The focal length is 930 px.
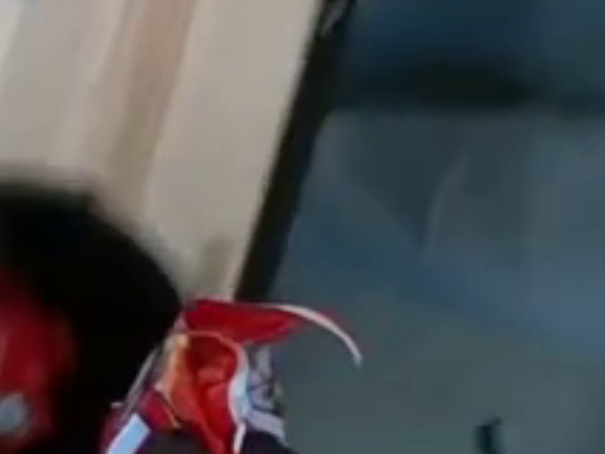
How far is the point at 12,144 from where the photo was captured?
1.244ft

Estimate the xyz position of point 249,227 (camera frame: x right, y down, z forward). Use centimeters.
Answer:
(-2.7, 0.1, 45.3)

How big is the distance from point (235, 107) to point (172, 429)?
0.347m

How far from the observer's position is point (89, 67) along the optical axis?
1.299 feet

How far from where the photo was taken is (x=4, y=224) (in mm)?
279

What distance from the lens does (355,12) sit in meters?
0.474

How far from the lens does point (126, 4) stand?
1.324 ft

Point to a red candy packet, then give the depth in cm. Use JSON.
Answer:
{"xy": [198, 384], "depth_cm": 10.7}

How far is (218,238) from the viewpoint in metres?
0.444

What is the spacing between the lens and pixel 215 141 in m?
0.437

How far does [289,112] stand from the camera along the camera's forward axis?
460 mm

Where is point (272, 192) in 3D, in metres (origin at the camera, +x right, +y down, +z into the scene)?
(-0.016, -0.016, 0.459)
